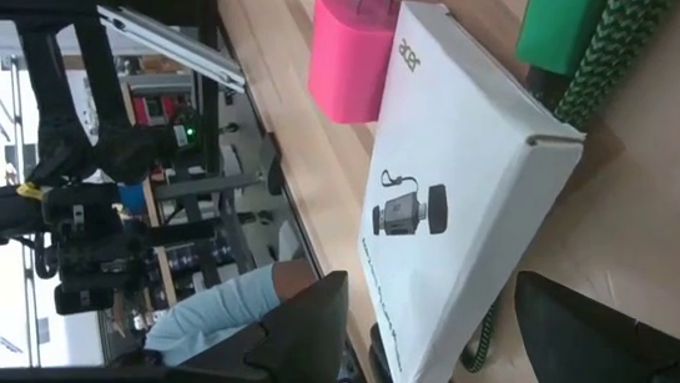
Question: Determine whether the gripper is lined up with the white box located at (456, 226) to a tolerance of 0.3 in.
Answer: Nope

